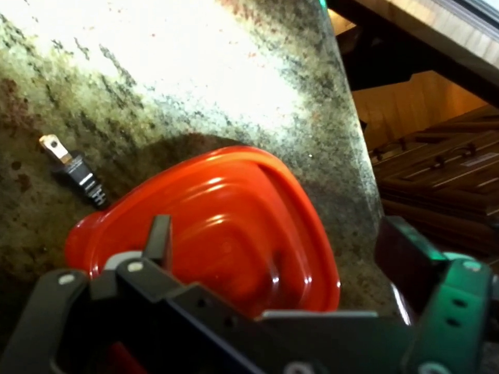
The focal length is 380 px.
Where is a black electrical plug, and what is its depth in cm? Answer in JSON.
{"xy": [78, 171], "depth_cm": 21.7}
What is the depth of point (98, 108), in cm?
23.5
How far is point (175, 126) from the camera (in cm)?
24.4
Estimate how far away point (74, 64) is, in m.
0.230
